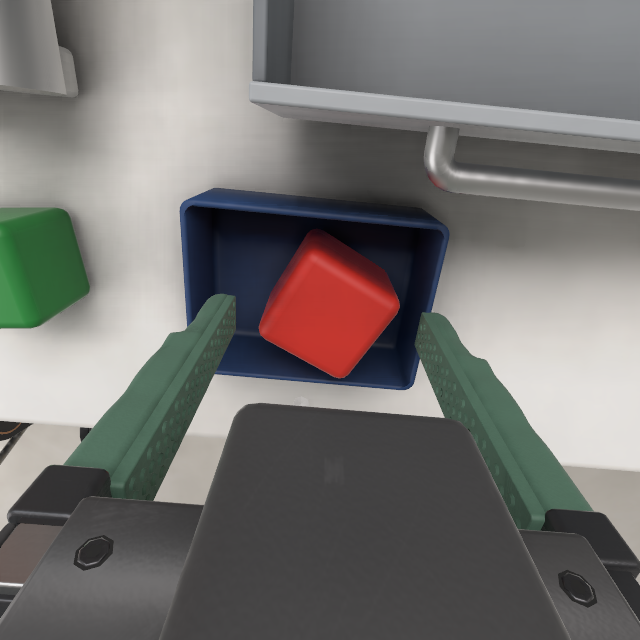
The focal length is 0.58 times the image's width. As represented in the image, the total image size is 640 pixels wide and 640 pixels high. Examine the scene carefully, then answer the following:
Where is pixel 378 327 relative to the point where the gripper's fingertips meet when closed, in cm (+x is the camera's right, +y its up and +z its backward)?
(2.4, -0.3, -0.8)

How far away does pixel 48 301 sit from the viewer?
191 mm

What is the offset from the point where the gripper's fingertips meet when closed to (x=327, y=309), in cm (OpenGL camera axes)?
(0.0, 0.5, -0.4)

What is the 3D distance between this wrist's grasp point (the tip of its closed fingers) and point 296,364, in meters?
0.054

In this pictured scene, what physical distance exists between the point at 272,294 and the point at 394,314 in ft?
0.216

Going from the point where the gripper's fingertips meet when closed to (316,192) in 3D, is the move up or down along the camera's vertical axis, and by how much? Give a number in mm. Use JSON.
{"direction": "up", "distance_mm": 69}

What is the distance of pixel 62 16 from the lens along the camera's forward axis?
0.173 metres

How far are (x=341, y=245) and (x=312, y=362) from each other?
0.206 feet

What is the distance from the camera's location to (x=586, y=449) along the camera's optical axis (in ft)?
0.916

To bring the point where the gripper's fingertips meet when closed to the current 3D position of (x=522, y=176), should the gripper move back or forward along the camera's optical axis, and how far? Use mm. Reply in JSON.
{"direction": "back", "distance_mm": 41}

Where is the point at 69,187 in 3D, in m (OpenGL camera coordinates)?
(-0.135, 0.072, -0.205)

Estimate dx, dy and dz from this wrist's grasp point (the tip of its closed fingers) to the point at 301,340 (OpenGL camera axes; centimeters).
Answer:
(-1.2, -0.9, -1.1)

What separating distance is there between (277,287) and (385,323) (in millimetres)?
59

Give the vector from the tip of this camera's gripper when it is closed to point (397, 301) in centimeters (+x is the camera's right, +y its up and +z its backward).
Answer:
(3.2, 0.9, -0.6)

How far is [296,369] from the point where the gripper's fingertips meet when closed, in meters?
0.051

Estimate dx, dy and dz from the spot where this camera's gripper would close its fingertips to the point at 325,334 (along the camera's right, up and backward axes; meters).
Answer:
(-0.001, -0.007, -0.010)

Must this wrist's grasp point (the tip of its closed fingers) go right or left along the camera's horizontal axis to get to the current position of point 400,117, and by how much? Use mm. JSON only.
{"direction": "right", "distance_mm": 19}

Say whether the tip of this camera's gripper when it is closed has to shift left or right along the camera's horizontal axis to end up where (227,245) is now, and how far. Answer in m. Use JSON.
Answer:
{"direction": "left", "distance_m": 0.056}

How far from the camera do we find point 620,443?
0.276 m

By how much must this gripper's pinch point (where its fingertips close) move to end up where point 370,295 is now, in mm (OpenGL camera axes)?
(19, 11, -1)
